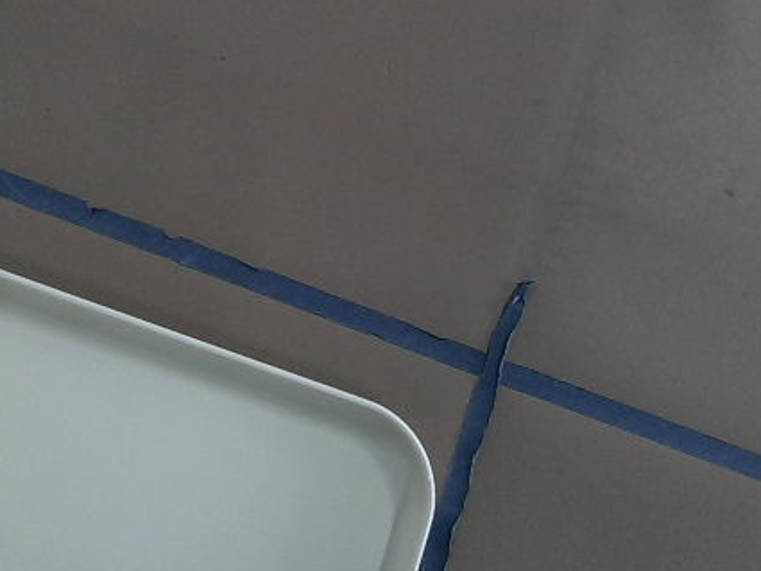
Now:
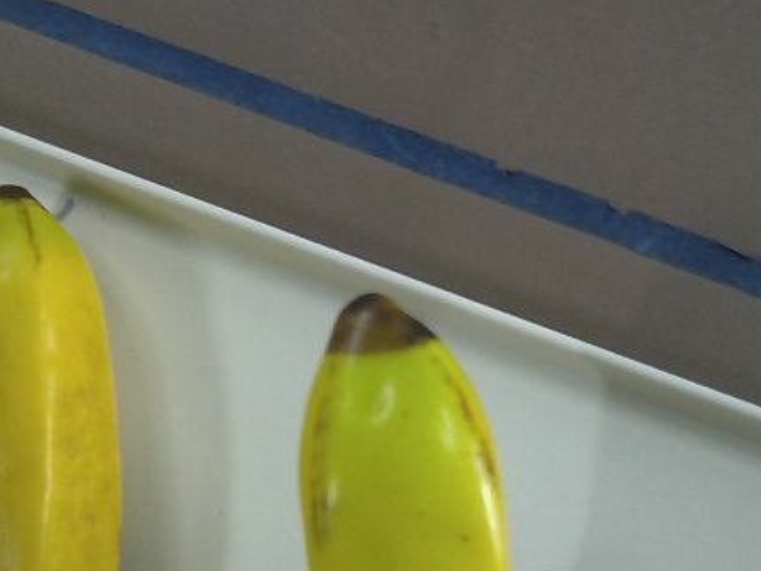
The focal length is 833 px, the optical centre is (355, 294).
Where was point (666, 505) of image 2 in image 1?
[196, 435]
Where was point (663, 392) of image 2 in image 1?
[194, 356]
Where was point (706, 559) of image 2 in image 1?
[222, 471]
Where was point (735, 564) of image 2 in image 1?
[241, 474]
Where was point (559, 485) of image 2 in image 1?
[120, 424]
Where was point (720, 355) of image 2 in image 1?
[236, 333]
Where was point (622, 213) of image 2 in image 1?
[173, 239]
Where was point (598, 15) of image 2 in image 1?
[161, 109]
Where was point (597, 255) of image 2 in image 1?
[154, 266]
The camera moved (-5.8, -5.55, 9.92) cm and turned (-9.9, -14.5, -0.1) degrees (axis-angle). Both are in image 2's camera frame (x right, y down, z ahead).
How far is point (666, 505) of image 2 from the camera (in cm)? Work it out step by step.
Same point in image 1: (196, 435)
Lens distortion: small
With the camera's turn undone = (196, 435) rotated by (9.9, 14.5, 0.1) degrees = (410, 288)
Disparity in x = 410 - 666 = -256 px
Pixels from centre = 410 - 355 = 55 px
Depth = (focal length * move right - pixels from centre * move ahead) / disparity = (833 * (-5.8) - 55 * 9.92) / (-256) = (-4831.4 - 545.6) / (-256) = -5377 / (-256) = 21.0 cm
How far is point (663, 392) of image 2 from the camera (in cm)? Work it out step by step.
Same point in image 1: (194, 356)
Lens distortion: small
With the camera's turn undone = (194, 356) rotated by (9.9, 14.5, 0.1) degrees = (407, 211)
Disparity in x = 407 - 663 = -256 px
Pixels from centre = 407 - 355 = 52 px
Depth = (focal length * move right - pixels from centre * move ahead) / disparity = (833 * (-5.8) - 52 * 9.92) / (-256) = (-4831.4 - 515.84) / (-256) = -5347.24 / (-256) = 20.9 cm
